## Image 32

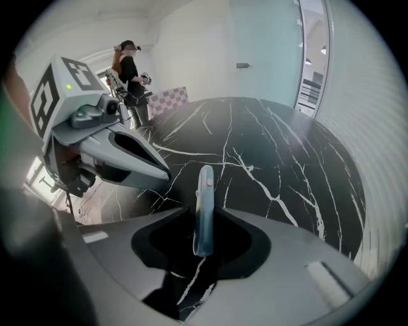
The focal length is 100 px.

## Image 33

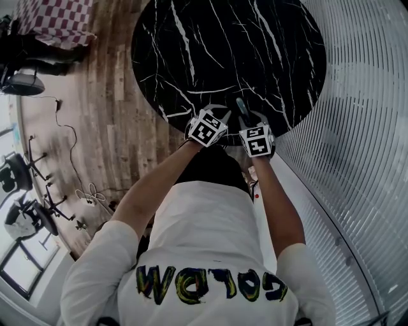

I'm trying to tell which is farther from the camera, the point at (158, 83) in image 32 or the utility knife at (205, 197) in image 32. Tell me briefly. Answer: Looks like the point at (158, 83) in image 32.
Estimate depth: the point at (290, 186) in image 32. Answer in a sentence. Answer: The depth is 0.118 metres.
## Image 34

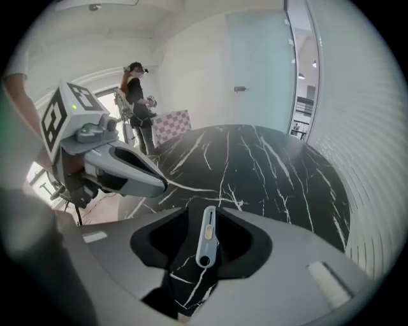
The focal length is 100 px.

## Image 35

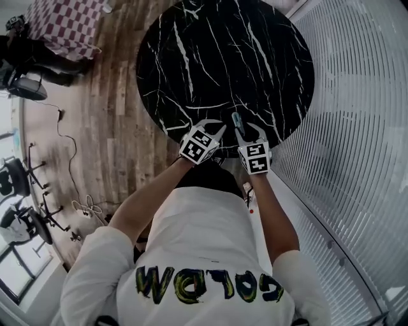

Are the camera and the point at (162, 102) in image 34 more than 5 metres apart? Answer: no
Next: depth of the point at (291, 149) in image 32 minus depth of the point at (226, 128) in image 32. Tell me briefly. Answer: Roughly -0.082 metres.
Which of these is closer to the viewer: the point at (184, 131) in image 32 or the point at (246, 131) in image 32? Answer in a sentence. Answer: The point at (246, 131) in image 32 is nearer.
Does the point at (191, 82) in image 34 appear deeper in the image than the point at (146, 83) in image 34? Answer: no
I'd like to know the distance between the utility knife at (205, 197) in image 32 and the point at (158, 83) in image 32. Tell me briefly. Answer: Somewhere around 3.130 metres.
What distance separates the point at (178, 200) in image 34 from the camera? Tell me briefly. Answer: About 0.222 metres from the camera.
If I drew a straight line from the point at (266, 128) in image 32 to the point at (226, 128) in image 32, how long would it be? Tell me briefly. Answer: Somewhere around 0.117 metres.
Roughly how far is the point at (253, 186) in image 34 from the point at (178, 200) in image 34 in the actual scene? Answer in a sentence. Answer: The distance is about 0.192 metres.
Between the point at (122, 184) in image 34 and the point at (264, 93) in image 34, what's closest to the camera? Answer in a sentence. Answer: The closer one is the point at (122, 184) in image 34.
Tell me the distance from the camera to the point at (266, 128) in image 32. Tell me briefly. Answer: Roughly 0.234 metres from the viewpoint.
